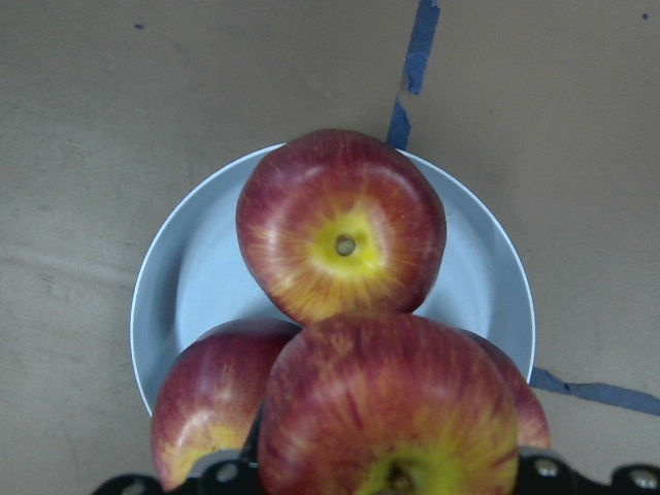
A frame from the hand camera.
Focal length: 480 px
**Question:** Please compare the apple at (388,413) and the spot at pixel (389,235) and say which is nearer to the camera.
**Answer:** The apple at (388,413) is closer to the camera.

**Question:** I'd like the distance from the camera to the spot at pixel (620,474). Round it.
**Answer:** Roughly 10 centimeters from the viewpoint.

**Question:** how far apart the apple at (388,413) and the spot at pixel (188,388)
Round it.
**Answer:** Roughly 10 centimeters in a straight line.

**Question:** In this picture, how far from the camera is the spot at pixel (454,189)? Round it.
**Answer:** Around 20 centimeters.

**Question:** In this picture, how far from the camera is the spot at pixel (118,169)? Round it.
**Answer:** About 23 centimeters from the camera.

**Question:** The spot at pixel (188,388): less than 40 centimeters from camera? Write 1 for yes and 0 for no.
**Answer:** 1

